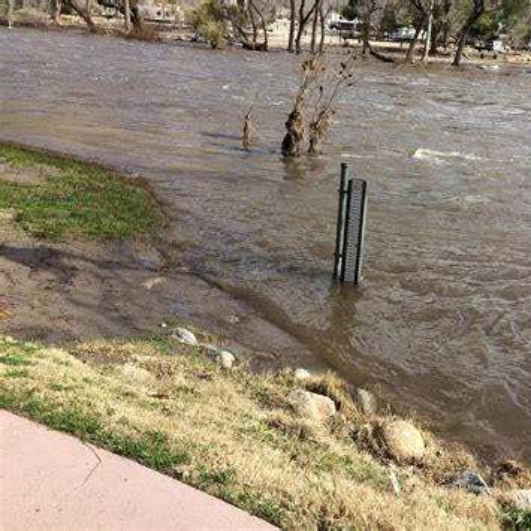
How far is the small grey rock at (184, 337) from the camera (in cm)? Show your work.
Endpoints: (172, 332), (198, 341)
Real size ≈ 24.2 cm
Size in the image = √((198 - 172)² + (341 - 332)²) = 28 px
Focal length ≈ 760 px
Distance = focal length · real size / size in the image = 760 · 24.2 / 28 = 656.9 cm
